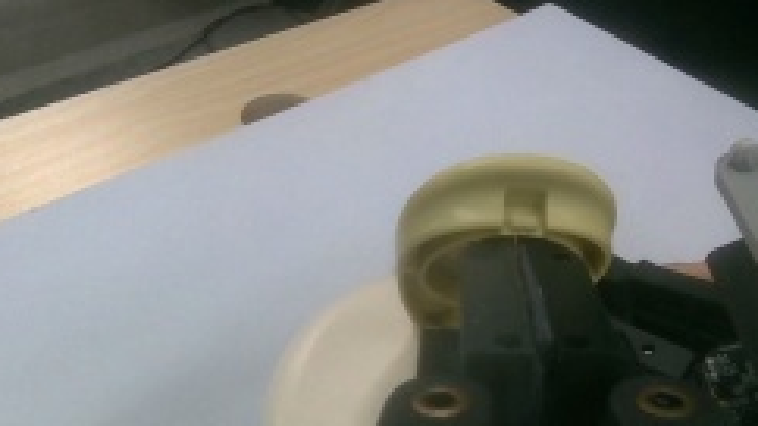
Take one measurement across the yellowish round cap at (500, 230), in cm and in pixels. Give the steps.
Real size ≈ 3.8 cm
Edges: (394, 265), (612, 194)
Size in the image = sqrt((612 - 394)^2 + (265 - 194)^2) = 229 px
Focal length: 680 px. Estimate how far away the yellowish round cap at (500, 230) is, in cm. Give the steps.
Distance from the camera = focal length * real size / size in the image = 680 * 3.8 / 229 = 11.3 cm
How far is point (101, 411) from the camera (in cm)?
23.9
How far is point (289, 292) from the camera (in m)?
0.290
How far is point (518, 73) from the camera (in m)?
0.450
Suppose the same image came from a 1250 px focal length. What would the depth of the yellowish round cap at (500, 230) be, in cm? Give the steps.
Distance from the camera = focal length * real size / size in the image = 1250 * 3.8 / 229 = 20.7 cm
